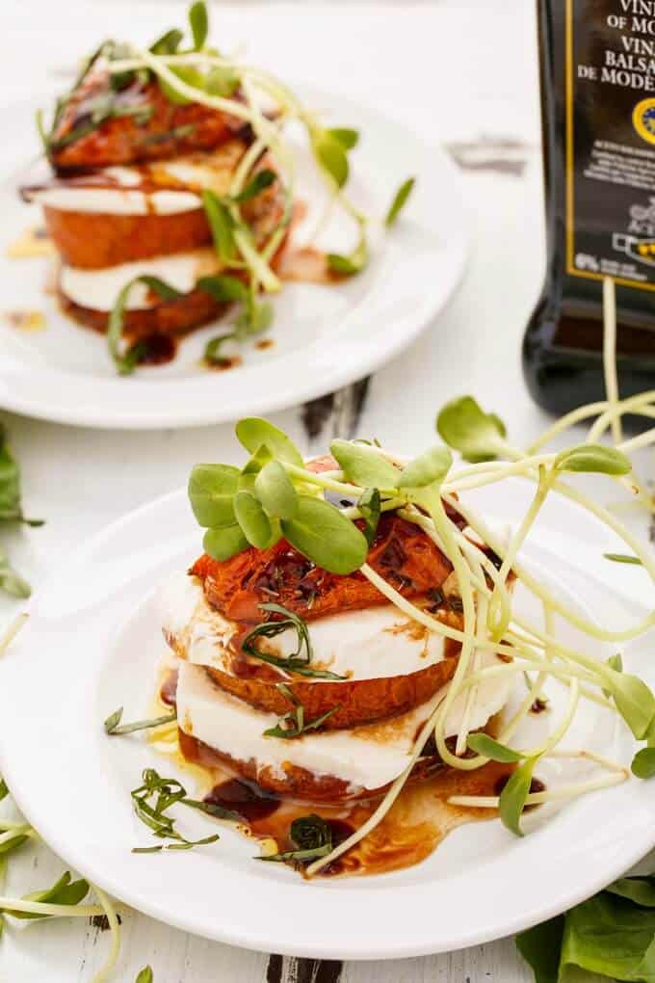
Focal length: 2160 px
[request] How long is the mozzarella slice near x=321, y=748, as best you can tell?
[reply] It measures roughly 2.9 inches.
